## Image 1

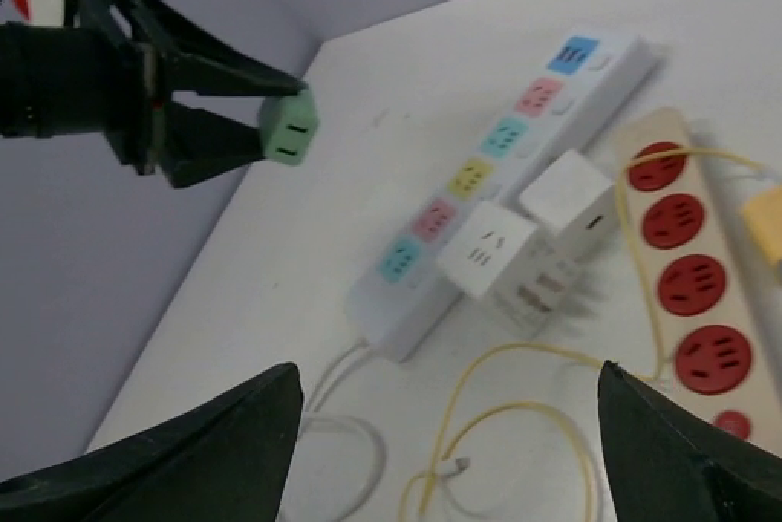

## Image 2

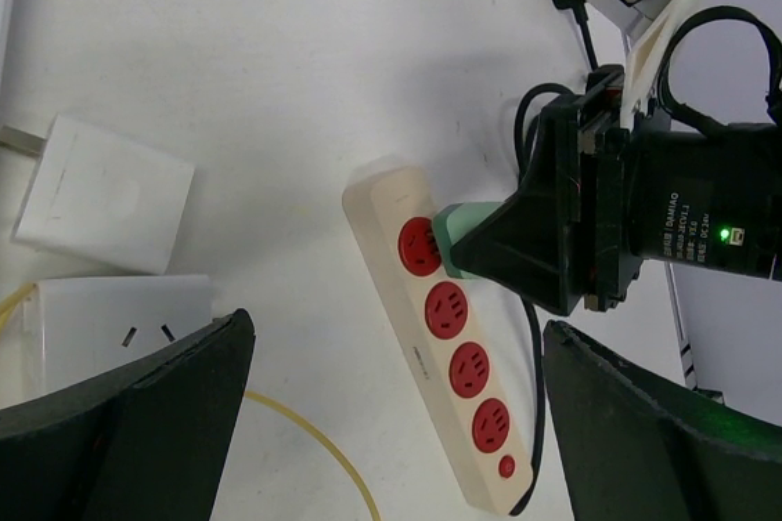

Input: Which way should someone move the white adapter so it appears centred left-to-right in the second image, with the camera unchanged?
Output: right
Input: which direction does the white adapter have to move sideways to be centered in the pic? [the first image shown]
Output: left
